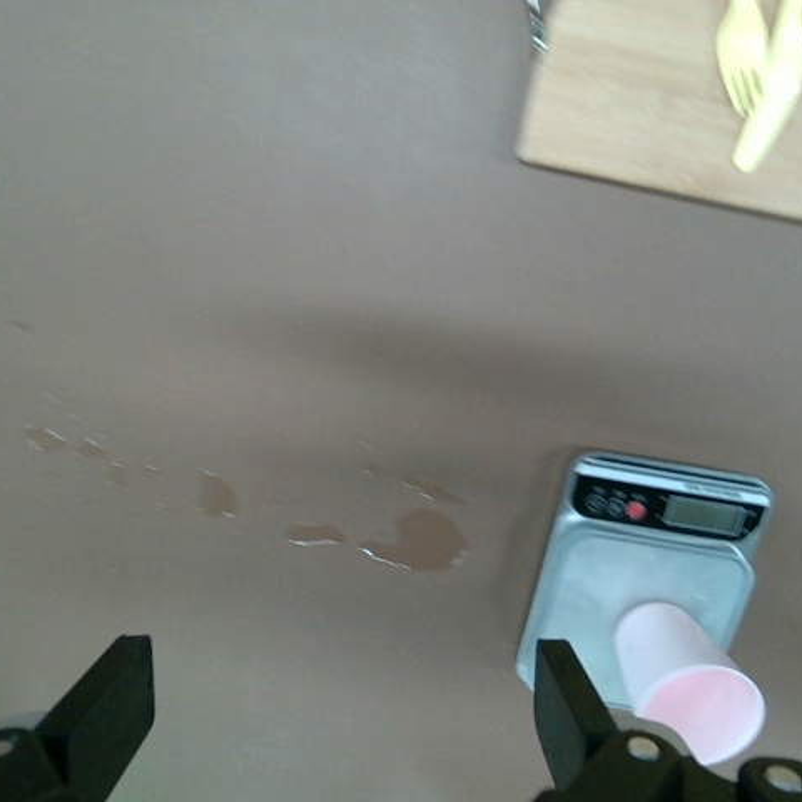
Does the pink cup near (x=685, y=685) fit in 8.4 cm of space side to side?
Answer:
Yes.
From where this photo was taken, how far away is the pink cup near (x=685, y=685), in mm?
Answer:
About 402 mm.
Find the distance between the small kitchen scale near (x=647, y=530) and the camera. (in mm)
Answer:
About 464 mm.
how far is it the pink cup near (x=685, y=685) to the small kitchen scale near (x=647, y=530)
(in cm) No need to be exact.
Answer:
About 11 cm.
